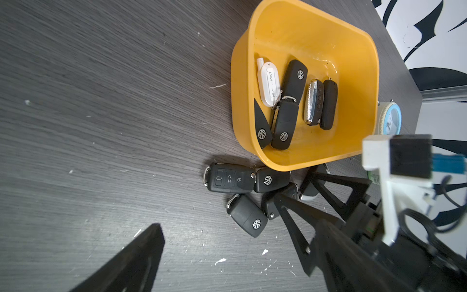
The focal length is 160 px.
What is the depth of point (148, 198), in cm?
17.3
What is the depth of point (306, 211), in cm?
16.5
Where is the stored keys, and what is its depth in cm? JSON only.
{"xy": [284, 121], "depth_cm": 22.2}
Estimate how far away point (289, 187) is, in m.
0.250
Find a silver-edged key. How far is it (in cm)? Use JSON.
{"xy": [307, 196], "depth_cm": 28.3}
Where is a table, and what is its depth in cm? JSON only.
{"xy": [100, 100], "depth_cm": 15.0}
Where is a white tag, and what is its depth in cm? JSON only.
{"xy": [269, 83], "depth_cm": 21.0}
